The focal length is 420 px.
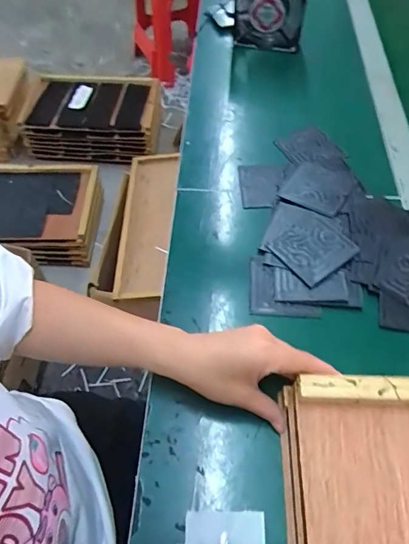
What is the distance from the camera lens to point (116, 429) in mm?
550

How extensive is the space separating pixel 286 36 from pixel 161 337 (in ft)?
2.01

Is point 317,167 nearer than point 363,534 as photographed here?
No

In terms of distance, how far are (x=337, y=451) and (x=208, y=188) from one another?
1.194ft

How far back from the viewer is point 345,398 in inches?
14.31

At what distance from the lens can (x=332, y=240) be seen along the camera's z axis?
1.642ft

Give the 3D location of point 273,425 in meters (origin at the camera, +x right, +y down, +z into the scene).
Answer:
(0.064, 0.141, 0.388)

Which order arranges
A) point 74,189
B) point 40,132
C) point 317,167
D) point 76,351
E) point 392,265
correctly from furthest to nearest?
point 40,132 > point 74,189 > point 317,167 > point 392,265 > point 76,351

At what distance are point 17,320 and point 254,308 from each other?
24.6 cm

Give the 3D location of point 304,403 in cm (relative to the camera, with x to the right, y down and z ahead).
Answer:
(8.6, 11.4, 36.5)

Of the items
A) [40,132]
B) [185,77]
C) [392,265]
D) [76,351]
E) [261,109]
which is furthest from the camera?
[185,77]

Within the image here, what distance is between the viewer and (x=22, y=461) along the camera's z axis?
0.31 metres

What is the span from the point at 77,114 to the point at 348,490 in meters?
1.51

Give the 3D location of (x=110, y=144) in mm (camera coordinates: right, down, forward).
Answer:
(-338, -457, 1511)

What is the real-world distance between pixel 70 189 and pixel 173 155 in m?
0.37

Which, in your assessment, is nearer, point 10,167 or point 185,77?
point 10,167

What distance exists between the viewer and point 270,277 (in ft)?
1.60

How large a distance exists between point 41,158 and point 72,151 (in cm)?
12.5

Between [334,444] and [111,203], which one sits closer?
[334,444]

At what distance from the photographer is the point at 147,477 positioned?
0.38 metres

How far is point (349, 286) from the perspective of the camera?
1.569 feet

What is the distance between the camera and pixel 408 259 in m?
0.48

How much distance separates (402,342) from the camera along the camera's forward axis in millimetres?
446
